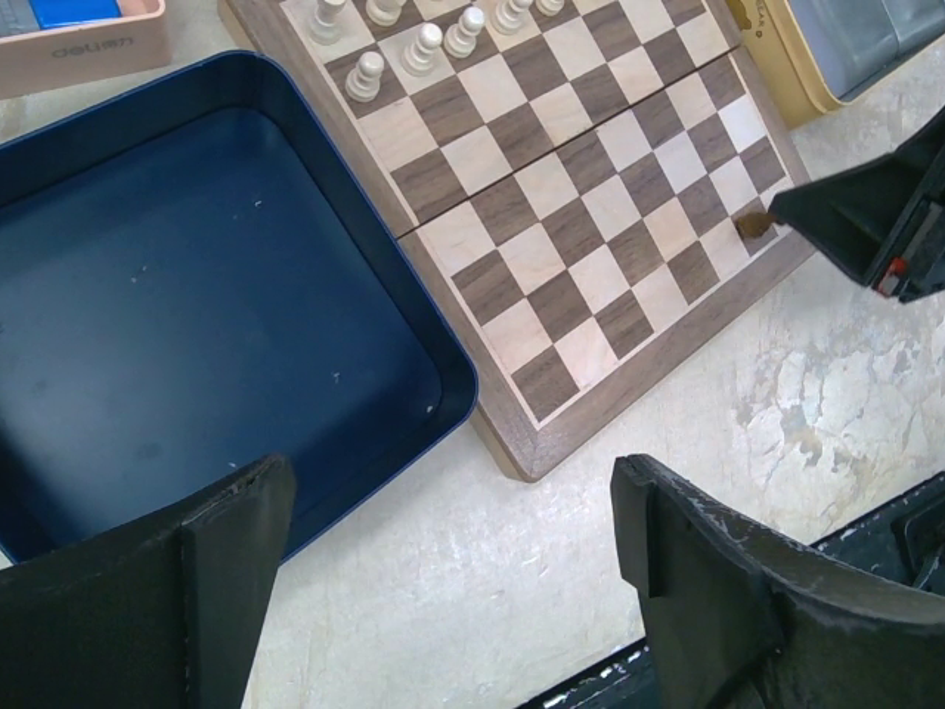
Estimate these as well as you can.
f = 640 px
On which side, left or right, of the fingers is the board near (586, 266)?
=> Confirmed: right.
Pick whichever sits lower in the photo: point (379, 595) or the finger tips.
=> In the photo, point (379, 595) appears lower than the finger tips.
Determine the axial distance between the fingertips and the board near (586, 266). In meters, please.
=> Around 0.195 meters to go.
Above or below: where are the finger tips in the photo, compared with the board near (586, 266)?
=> The finger tips appear below the board near (586, 266) in the photo.
